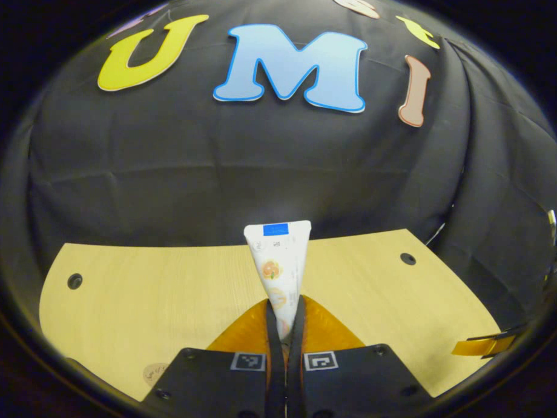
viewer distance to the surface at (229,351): 3 in.
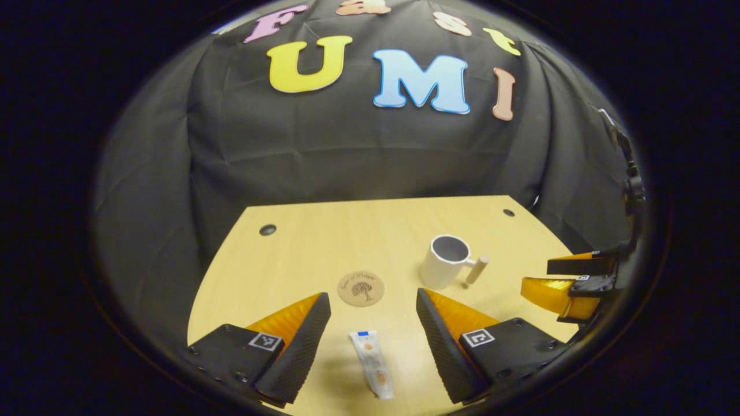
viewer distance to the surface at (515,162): 29 in.
